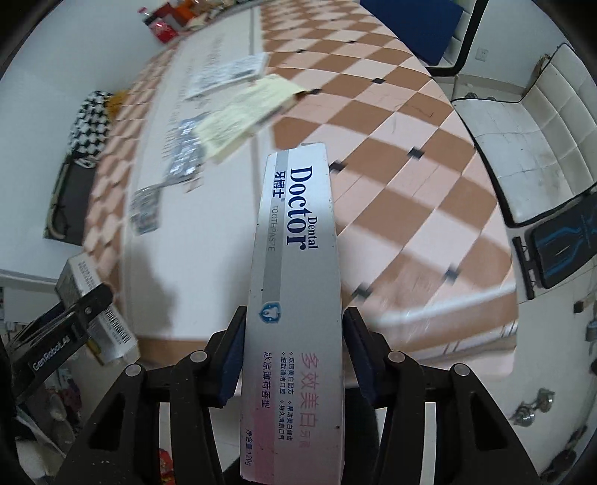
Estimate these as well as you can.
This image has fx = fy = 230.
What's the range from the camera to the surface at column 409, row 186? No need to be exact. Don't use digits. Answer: one hundred eighty-three millimetres
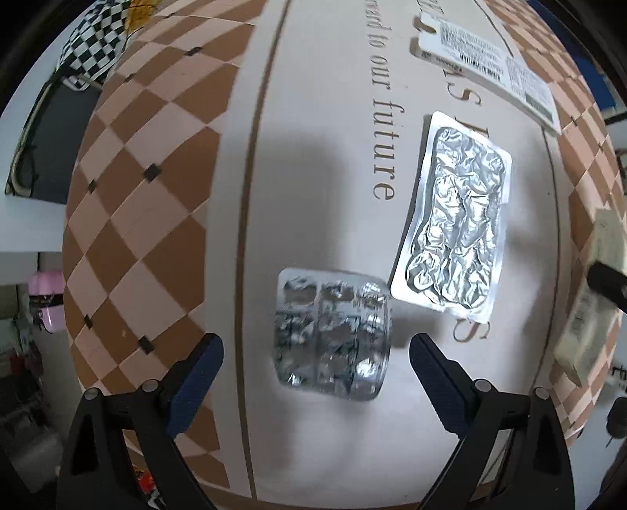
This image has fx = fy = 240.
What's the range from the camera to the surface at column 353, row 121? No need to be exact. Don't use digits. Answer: ninety-five millimetres
